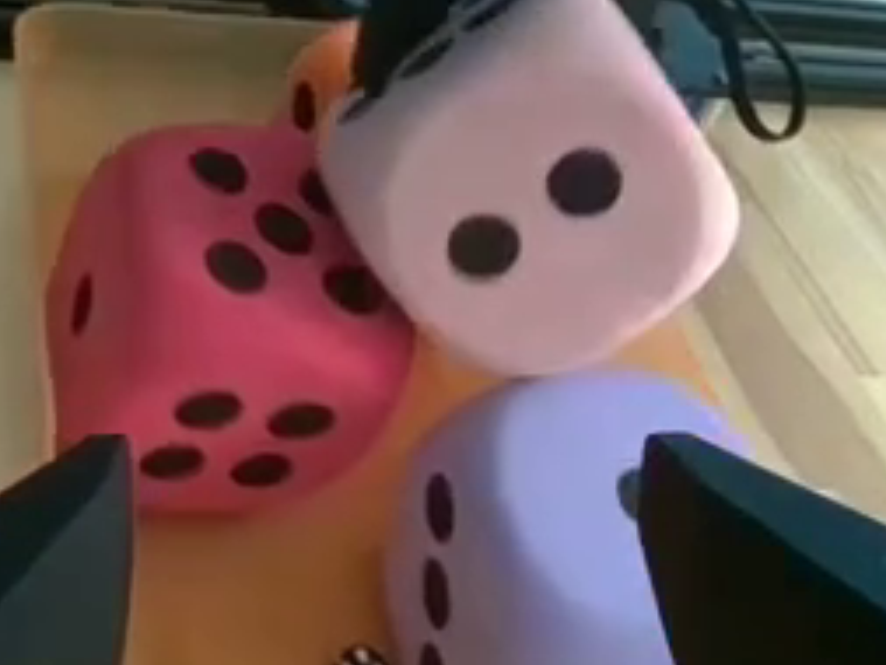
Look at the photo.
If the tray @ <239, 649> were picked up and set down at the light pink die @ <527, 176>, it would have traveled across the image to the right.
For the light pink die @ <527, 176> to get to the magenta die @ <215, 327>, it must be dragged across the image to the left.
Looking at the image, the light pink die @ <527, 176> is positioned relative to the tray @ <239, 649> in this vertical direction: up.
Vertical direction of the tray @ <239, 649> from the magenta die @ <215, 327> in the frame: down
